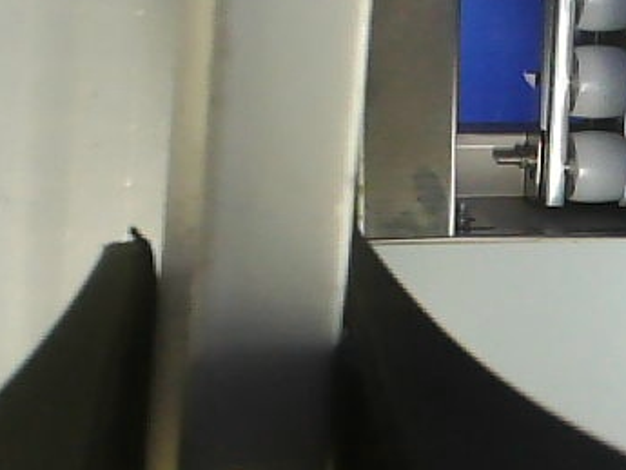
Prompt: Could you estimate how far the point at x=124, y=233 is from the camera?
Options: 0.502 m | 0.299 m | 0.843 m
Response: 0.299 m

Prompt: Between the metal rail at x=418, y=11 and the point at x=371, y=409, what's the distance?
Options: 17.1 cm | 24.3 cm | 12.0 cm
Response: 24.3 cm

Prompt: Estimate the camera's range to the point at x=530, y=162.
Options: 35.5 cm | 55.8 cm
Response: 35.5 cm

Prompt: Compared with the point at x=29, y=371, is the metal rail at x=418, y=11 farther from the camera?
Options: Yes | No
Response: Yes

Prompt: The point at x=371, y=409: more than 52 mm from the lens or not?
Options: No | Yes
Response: Yes

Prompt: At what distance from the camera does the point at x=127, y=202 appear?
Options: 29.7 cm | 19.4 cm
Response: 29.7 cm

